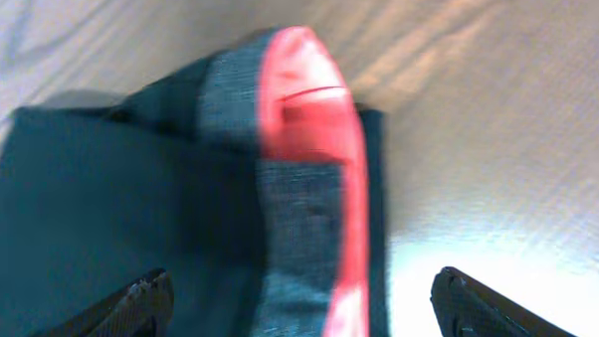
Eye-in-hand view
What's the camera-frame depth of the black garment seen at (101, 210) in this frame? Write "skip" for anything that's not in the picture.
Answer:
It's 18.6 cm away.
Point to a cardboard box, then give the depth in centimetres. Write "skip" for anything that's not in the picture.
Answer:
skip
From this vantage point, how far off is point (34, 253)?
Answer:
Close to 19.7 cm.
